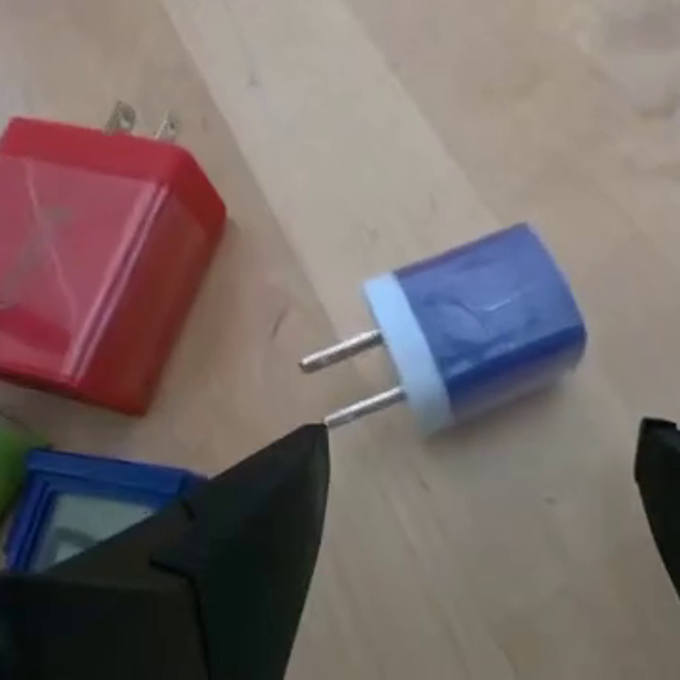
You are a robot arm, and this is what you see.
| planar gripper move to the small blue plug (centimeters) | left 0.0 / up 1.9 |
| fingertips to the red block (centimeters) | 8.9 |
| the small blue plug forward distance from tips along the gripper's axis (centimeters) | 0.7 |
